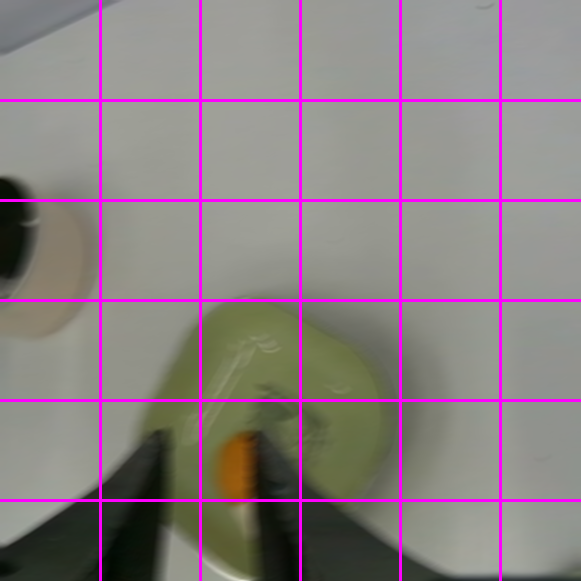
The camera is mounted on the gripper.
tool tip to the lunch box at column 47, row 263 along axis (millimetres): 266
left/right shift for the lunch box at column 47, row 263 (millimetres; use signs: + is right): -119
